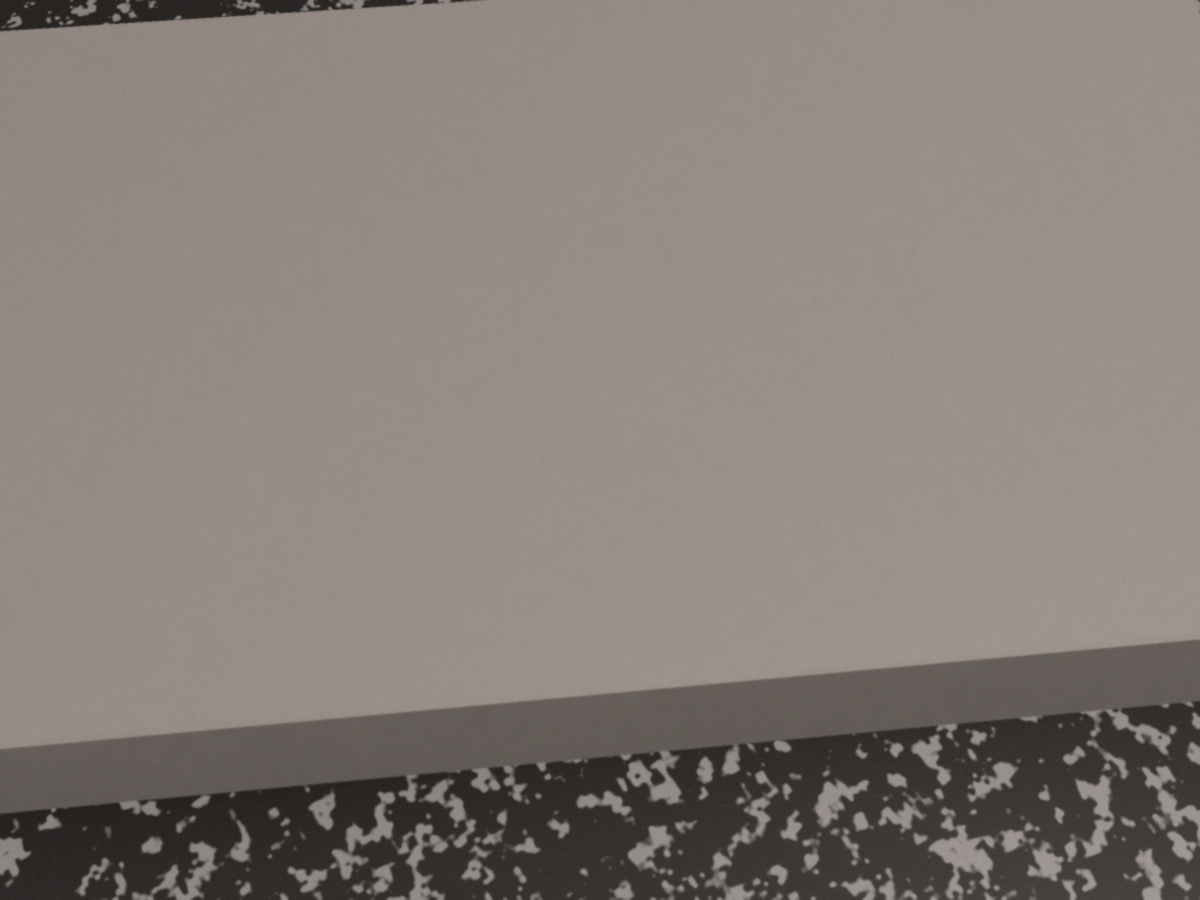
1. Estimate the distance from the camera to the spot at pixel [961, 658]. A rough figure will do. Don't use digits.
Twenty-two centimetres.
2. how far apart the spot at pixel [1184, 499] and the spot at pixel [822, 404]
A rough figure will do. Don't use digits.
Six centimetres.
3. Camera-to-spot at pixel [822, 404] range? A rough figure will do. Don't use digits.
Twenty-four centimetres.
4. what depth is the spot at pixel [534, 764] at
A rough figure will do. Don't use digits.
Twenty-four centimetres.
